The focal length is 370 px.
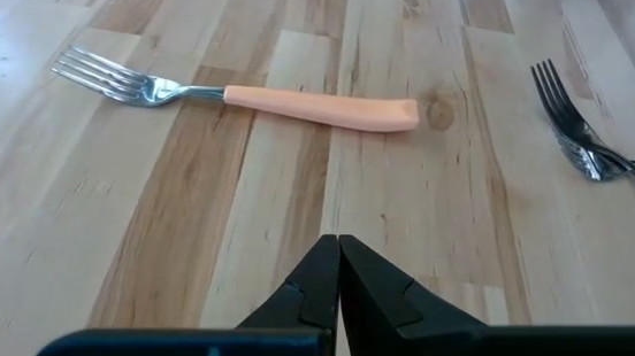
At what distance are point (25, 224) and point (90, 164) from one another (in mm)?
39

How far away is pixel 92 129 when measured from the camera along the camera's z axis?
0.198m

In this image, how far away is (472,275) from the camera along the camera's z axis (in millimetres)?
176

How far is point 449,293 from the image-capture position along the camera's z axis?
0.170 m

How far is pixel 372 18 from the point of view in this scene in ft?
0.939

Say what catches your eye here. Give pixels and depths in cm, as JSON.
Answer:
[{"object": "orange-handled fork", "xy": [247, 97], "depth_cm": 21.3}]

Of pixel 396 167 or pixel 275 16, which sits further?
pixel 275 16

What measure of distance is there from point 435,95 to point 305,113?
0.090m

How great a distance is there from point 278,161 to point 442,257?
0.315 ft

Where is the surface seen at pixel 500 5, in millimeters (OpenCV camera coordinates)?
(154, -145, 319)

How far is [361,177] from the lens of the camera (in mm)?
201

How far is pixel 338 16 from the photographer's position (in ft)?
0.926

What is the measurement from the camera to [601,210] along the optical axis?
0.679ft

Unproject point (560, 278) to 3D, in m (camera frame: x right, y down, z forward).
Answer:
(0.117, 0.049, 0.181)

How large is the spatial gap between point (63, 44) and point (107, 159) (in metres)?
0.102

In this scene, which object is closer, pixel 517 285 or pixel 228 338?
pixel 228 338

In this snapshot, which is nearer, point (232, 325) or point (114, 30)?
point (232, 325)

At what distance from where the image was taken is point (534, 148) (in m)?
0.228
